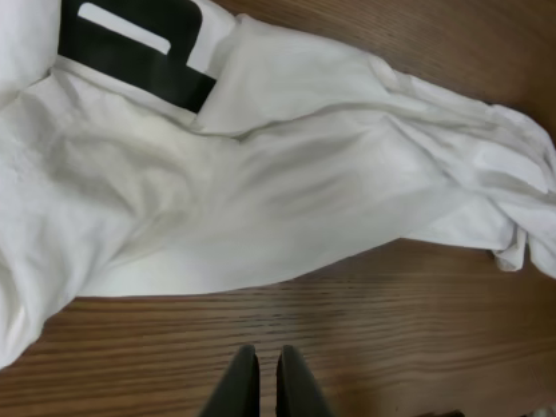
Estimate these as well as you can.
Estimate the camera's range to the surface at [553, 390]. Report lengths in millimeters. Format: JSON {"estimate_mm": 758}
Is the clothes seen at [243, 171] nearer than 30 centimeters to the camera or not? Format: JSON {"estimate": true}
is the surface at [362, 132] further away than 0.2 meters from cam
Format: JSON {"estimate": true}
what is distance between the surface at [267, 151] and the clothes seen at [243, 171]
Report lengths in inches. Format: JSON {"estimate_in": 0.7}
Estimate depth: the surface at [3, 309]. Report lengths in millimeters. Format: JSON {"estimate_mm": 184}
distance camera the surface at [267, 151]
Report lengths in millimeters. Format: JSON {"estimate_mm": 257}
